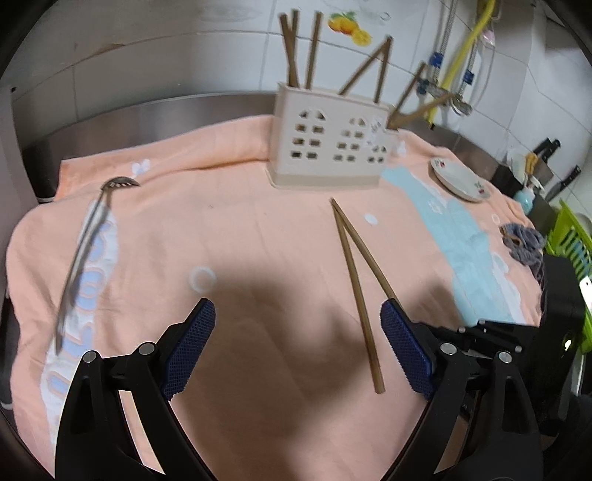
how far away is the spot at pixel 260,362 from the camera in this shot
[1] 33 centimeters
[2] 15 centimeters
2
What is the direct line distance between the spot at pixel 260,362 and the spot at pixel 455,285?
[1] 25 centimeters
[2] 8 centimeters
[3] 14 centimeters
1
How far off is the spot at pixel 338,150 from whoever took this picture?
[1] 51 centimeters
[2] 29 centimeters
[3] 87 centimeters
2
Give the range difference of the spot at pixel 209,160 relative to the spot at pixel 455,285.
[1] 7 centimeters
[2] 3 centimeters
[3] 15 centimeters
1
